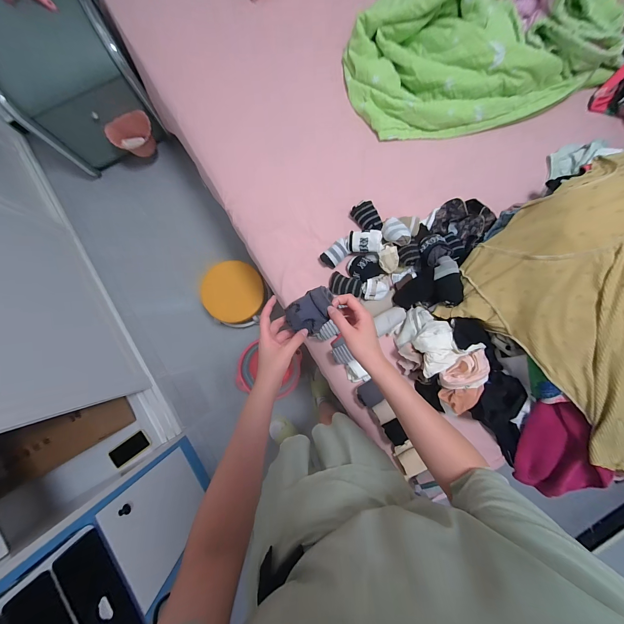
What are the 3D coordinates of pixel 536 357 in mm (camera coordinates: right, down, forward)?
(470, 95, 581)

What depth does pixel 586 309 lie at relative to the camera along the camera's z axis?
0.53 m

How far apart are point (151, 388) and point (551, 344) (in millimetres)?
1453

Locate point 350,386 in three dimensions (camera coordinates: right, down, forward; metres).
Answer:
(0.107, 0.208, 0.778)

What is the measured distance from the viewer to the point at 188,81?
84.0 cm

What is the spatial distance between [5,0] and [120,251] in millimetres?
874

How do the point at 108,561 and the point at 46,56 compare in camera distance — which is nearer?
the point at 108,561

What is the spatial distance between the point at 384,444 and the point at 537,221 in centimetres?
64.1

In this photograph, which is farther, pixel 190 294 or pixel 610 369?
pixel 190 294

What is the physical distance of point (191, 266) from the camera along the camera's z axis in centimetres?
154.6

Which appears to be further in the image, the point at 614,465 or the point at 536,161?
the point at 536,161

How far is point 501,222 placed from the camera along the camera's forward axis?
0.73 meters

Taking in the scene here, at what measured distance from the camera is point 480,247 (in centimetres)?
67.2

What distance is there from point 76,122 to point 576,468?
201.7cm

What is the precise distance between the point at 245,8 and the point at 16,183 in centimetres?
137.8

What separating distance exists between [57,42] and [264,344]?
144.2cm

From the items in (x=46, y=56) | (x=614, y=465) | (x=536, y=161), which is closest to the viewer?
(x=614, y=465)

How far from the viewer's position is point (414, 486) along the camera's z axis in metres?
0.72

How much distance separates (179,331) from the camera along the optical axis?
143.8 cm

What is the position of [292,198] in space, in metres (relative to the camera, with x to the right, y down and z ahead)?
(-0.057, -0.324, 0.791)

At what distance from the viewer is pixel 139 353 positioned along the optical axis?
1290 mm

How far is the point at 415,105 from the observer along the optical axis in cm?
78.8

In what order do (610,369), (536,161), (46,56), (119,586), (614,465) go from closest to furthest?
(610,369)
(614,465)
(119,586)
(536,161)
(46,56)
